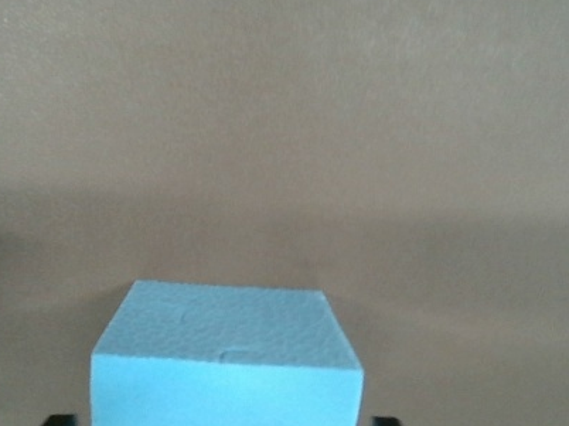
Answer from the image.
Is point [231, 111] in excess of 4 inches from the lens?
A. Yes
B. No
A
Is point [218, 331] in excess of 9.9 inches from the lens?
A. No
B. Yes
A
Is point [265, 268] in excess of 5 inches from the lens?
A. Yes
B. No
A
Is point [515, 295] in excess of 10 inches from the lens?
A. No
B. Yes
A
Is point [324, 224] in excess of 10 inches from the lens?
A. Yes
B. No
B
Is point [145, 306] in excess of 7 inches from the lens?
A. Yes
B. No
B
